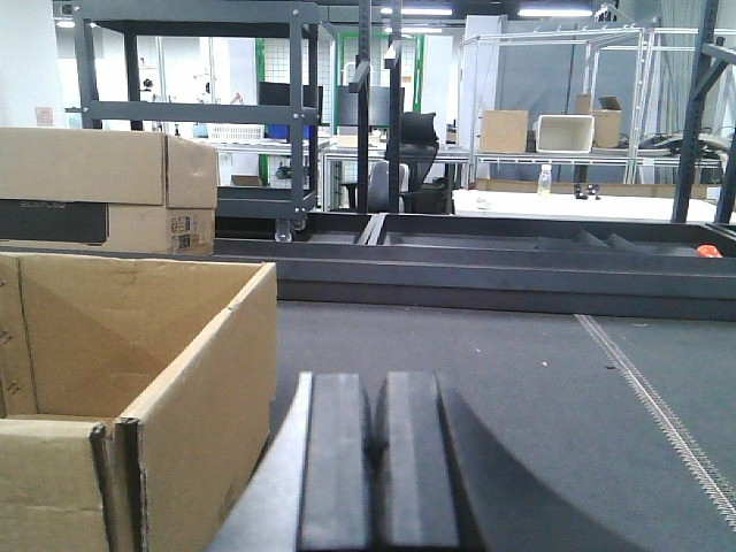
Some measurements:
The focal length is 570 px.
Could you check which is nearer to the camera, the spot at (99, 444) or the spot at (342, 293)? The spot at (99, 444).
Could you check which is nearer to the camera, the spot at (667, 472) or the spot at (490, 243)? The spot at (667, 472).
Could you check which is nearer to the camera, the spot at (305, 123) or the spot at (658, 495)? The spot at (658, 495).
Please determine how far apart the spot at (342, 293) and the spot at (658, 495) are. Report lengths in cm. 60 centimeters.
